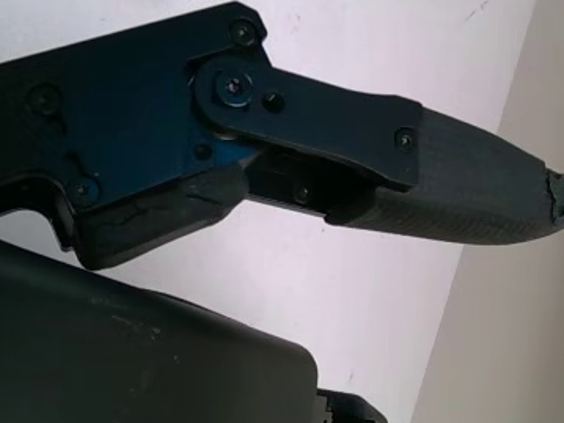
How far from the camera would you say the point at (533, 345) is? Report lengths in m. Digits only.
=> 0.550
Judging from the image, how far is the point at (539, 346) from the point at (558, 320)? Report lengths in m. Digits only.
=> 0.031
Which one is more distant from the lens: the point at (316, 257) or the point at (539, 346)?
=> point at (539, 346)
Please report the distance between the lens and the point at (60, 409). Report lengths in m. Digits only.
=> 0.062
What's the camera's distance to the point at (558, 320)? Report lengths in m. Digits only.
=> 0.556
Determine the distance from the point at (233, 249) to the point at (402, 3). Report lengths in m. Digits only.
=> 0.211
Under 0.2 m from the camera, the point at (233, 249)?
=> no
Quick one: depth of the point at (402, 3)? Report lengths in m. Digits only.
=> 0.383
